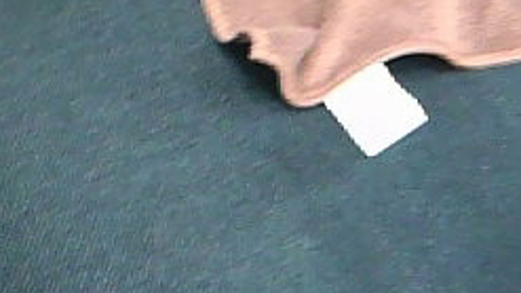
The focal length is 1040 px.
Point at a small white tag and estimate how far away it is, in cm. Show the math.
Pixel: (378, 112)
Edges: (351, 78), (399, 137)
Size in pixels = √((399 − 351)² + (137 − 78)²) = 76 px
Physical size ≈ 3.1 cm
Depth = focal length × physical size / size in pixels = 1040 × 3.1 / 76 = 42.4 cm
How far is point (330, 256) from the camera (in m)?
0.386
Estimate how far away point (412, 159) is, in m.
0.412
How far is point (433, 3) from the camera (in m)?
0.444
